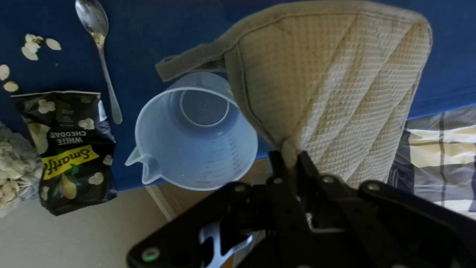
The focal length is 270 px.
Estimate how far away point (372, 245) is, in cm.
7.8
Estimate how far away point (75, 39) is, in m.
0.357
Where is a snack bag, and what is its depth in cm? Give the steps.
Position in the image: (76, 149)
Edges: (55, 91), (87, 206)
Apparent size = sqrt((87 - 55)^2 + (206 - 91)^2) = 119 px
Physical size ≈ 16.5 cm
Depth = focal length * physical size / apparent size = 270 * 16.5 / 119 = 37.4 cm
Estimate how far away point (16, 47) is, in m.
0.357
